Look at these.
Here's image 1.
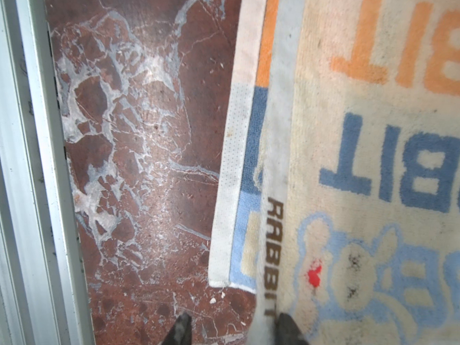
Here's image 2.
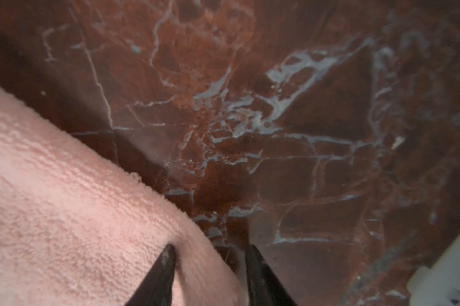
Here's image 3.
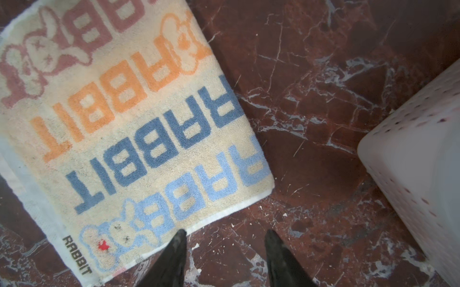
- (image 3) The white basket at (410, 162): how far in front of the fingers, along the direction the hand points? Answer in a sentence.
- Looking down the gripper's axis, the fingertips are behind the white basket at (410, 162) by 30 mm.
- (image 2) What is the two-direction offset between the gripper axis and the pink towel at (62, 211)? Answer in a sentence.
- In the wrist camera view, aligning the jaws with the pink towel at (62, 211) takes a move of 66 mm to the left and 29 mm up.
